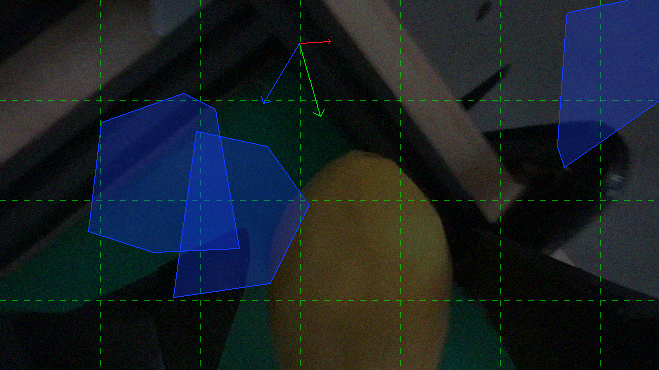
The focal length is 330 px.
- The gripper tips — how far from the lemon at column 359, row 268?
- ~0.024 meters
